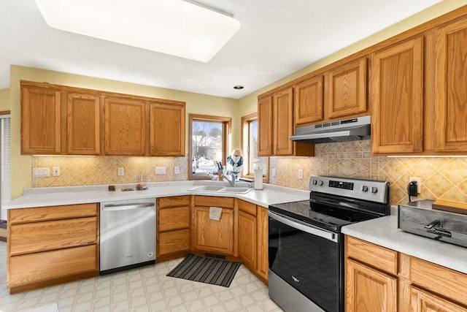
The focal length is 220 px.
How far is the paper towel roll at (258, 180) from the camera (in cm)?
329.9
